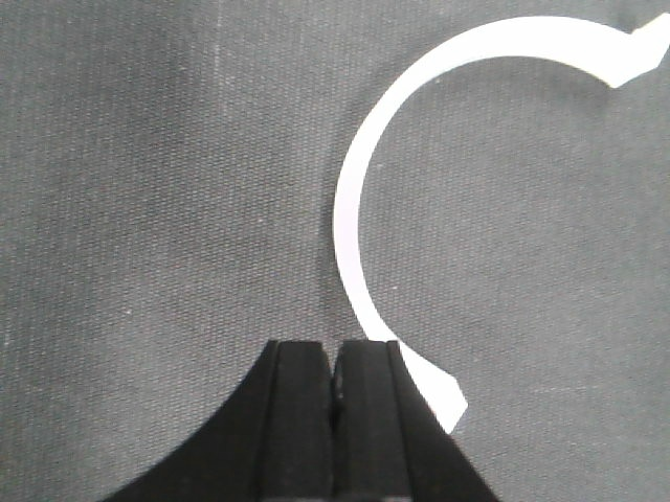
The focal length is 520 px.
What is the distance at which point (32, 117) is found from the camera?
20.3 centimetres

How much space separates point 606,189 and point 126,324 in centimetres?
20.9

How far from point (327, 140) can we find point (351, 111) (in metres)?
0.02

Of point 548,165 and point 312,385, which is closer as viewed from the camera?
point 312,385

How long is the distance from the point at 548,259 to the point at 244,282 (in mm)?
129

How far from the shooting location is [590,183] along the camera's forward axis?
0.23 meters

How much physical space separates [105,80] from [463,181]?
15.0 centimetres

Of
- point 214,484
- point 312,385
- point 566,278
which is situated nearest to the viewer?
point 214,484

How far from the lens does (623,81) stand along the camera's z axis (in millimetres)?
222

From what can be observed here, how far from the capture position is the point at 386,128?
0.22 meters

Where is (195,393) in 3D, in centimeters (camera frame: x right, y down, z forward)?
(-5.3, 6.8, 21.2)

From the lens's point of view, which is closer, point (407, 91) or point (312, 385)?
point (312, 385)

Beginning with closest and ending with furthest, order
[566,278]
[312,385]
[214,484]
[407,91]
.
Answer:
[214,484] → [312,385] → [407,91] → [566,278]

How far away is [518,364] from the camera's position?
224 mm

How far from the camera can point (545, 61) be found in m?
0.22

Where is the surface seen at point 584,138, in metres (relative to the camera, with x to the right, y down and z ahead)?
(0.111, -0.038, 0.224)

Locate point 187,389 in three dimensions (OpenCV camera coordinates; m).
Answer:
(-0.056, 0.066, 0.212)

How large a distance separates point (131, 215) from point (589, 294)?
0.20 m

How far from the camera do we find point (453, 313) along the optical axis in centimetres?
22.0

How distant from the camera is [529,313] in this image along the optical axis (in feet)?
0.73

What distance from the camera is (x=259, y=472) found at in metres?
0.07

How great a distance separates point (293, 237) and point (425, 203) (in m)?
0.06
